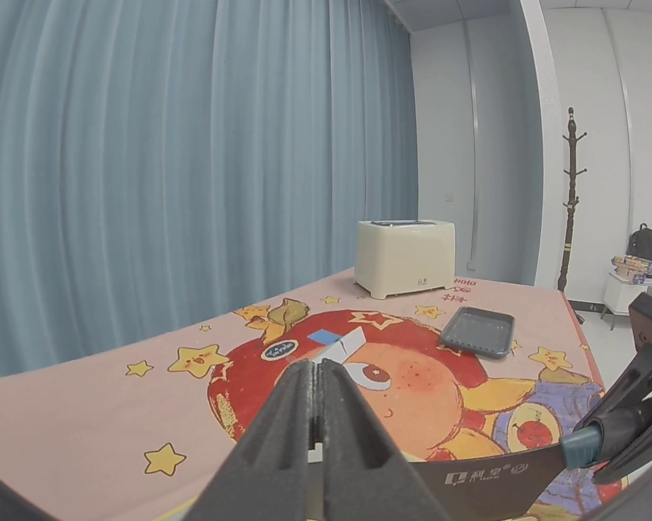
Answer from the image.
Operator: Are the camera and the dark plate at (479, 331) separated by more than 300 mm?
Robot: Yep.
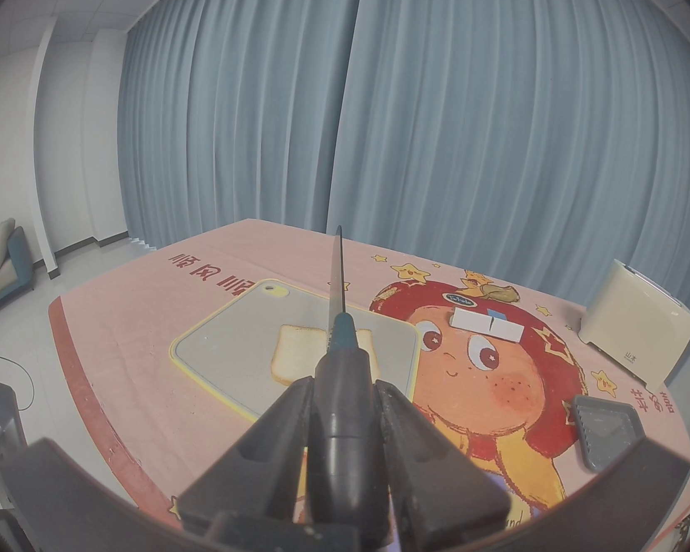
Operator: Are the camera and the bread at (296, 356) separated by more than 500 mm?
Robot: Nope.
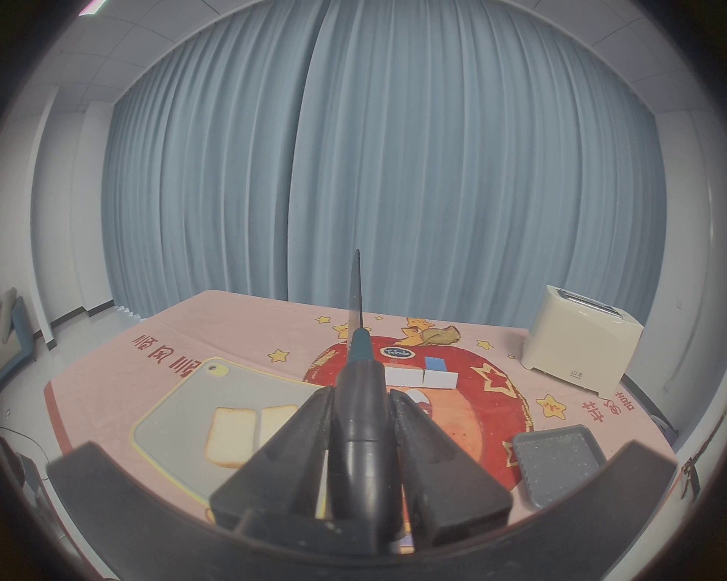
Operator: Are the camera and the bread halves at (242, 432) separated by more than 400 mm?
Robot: Nope.
